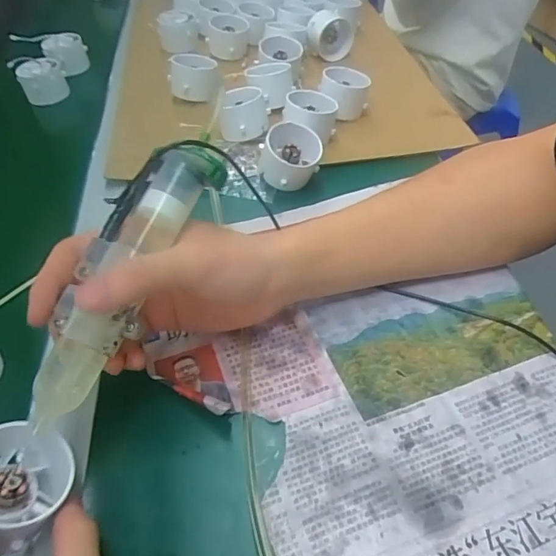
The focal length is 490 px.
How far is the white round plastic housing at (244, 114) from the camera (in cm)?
49.3
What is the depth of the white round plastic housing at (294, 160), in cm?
44.1
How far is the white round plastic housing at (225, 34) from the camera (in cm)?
62.6
